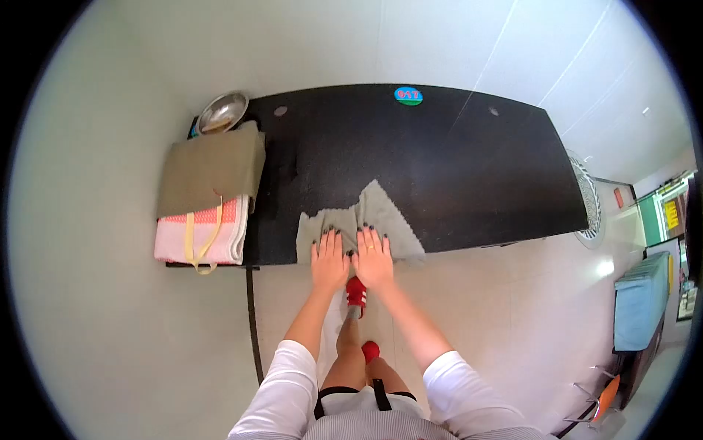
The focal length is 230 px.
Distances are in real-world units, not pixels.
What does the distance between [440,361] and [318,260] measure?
0.343 m

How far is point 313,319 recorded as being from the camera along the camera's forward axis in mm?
381

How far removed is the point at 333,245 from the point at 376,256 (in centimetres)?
10.5

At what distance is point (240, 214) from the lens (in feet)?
1.739

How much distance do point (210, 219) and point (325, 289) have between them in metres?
0.362

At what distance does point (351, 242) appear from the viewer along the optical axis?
0.540m

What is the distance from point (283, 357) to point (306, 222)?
0.339 meters

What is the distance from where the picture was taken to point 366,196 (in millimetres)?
571

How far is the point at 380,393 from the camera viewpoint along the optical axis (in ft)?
1.579

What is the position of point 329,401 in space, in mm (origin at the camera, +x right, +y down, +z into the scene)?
(-60, 463, 447)

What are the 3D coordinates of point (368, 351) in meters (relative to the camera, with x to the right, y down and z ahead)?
(0.091, 0.738, 1.125)

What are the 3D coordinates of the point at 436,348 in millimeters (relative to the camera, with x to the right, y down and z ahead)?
(132, 198, 296)

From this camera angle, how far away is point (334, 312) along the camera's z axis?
2.118m

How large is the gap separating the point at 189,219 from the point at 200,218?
0.039 meters

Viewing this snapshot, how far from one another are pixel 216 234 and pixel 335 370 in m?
0.551

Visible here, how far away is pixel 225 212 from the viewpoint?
0.528 metres

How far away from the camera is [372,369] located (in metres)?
0.669

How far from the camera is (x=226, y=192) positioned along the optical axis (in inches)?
20.47
